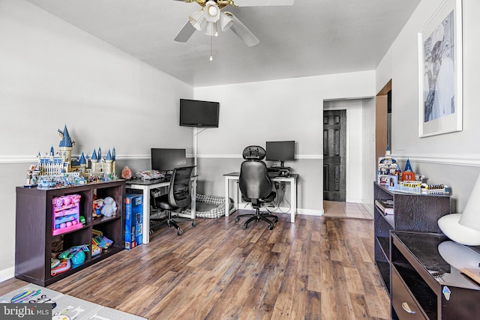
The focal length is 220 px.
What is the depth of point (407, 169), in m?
1.75
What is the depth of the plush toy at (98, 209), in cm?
239.3
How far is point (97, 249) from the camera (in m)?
2.29
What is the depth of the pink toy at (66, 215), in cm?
201.8
